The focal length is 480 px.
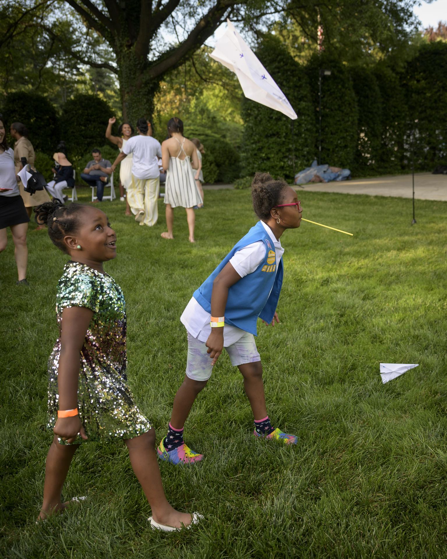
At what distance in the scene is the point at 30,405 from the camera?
10.2 feet

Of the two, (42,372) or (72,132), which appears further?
(72,132)

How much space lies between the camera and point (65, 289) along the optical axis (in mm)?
1813

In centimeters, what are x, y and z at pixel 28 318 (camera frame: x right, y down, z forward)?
(-185, 37, 454)

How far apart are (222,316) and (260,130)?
1544 cm

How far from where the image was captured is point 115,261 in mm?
6570

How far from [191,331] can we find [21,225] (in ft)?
13.1

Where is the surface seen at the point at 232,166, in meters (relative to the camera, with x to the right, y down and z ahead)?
(0.41, -5.01, 21.25)

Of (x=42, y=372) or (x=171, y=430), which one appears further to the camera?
(x=42, y=372)

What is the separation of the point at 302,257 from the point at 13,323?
383cm

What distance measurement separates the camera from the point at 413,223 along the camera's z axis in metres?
8.73

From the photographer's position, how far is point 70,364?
1.73 m

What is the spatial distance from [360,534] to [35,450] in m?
1.71

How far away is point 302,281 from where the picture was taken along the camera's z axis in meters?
5.61

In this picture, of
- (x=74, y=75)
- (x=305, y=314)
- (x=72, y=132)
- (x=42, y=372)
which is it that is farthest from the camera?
(x=74, y=75)

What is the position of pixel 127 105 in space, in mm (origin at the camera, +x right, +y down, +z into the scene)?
(-3379, -6089, 16812)

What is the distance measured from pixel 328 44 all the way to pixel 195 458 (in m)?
16.5

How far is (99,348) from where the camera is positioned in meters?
1.92

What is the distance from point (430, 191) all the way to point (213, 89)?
1340cm

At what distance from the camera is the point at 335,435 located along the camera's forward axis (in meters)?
2.70

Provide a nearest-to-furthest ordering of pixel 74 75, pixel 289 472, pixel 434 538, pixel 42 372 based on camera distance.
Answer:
pixel 434 538, pixel 289 472, pixel 42 372, pixel 74 75

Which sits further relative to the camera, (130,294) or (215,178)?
(215,178)

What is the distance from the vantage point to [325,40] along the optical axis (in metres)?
16.0
